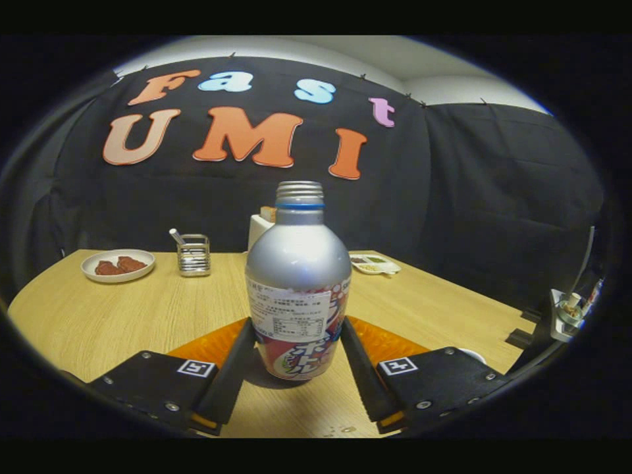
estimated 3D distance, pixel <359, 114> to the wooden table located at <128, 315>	90.7 cm.
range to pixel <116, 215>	45.9 cm.
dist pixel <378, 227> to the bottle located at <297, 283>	76.7 cm.
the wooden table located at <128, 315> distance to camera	21.4 cm.
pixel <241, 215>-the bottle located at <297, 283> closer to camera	The bottle located at <297, 283>.
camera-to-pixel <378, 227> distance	82.2 cm.
